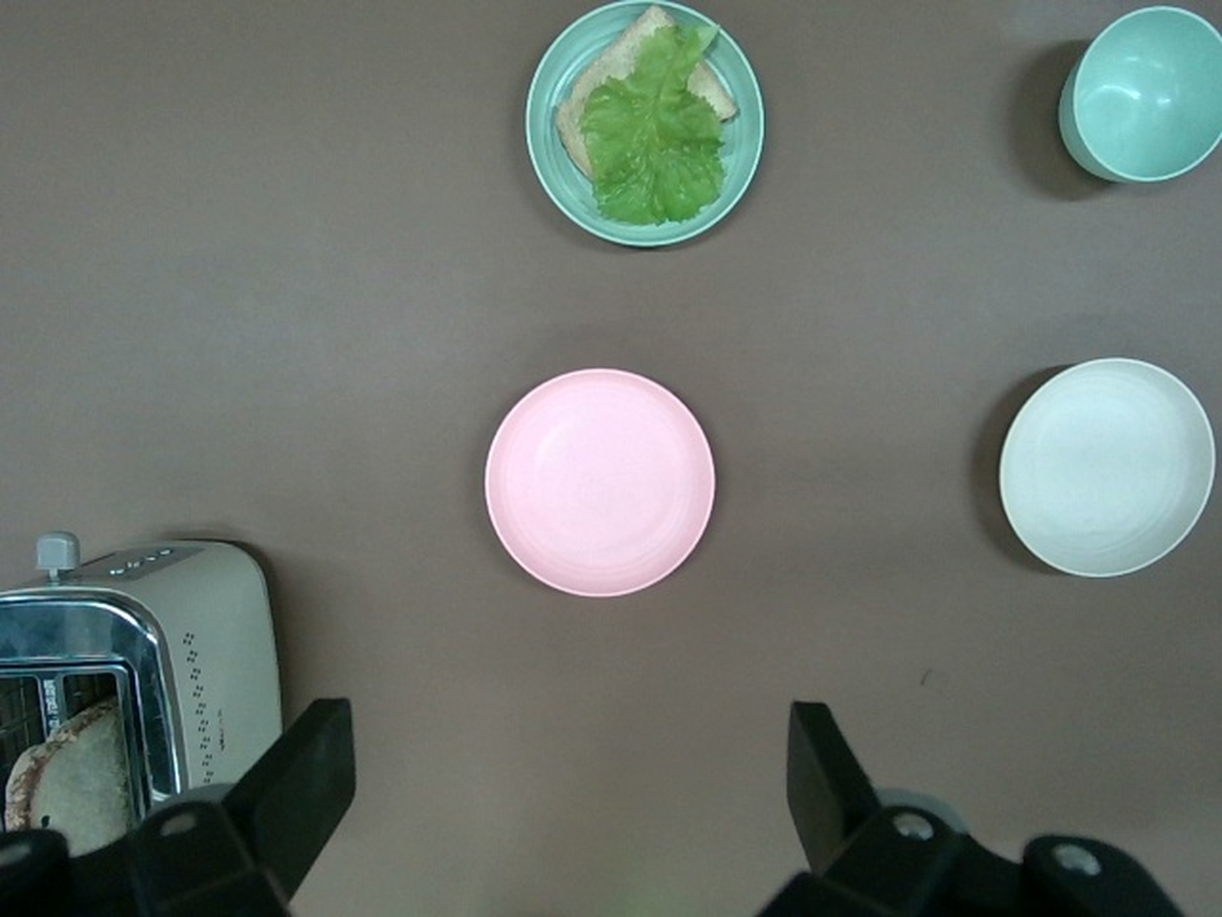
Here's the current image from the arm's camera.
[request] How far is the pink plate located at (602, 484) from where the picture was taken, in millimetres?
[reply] 658 millimetres
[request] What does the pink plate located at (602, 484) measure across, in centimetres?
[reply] 19.9 centimetres
